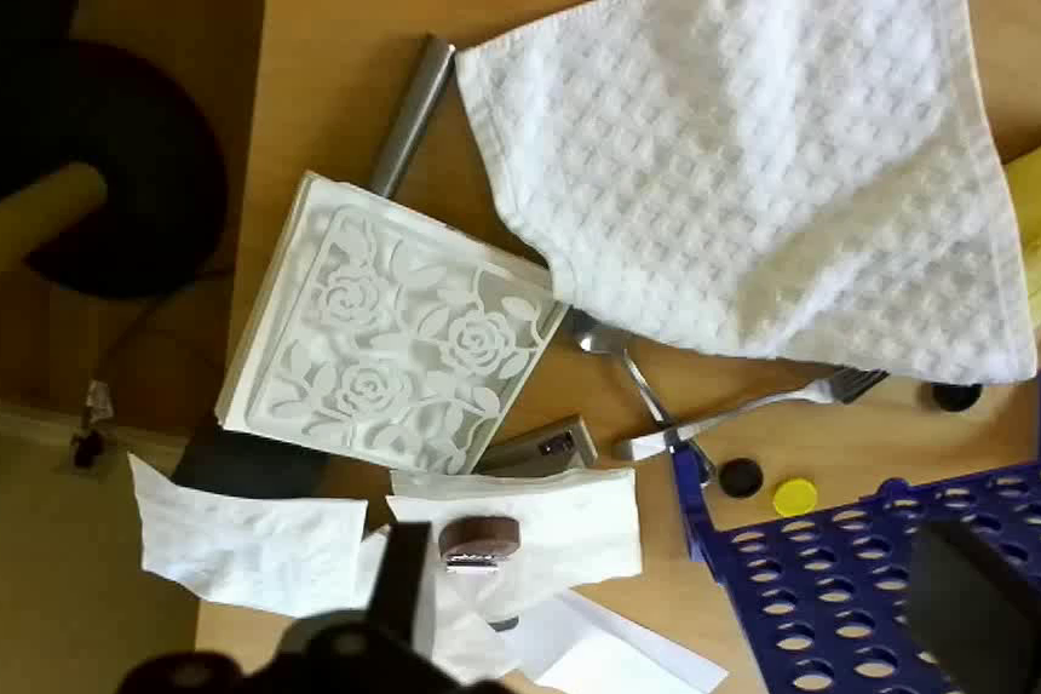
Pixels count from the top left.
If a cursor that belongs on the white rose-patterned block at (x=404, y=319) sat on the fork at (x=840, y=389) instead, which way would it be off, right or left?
right

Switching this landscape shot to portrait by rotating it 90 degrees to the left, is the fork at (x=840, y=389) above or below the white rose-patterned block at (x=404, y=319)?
above

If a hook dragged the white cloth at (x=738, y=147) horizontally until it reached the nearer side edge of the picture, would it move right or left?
right

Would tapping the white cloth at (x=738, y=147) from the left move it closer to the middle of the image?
no

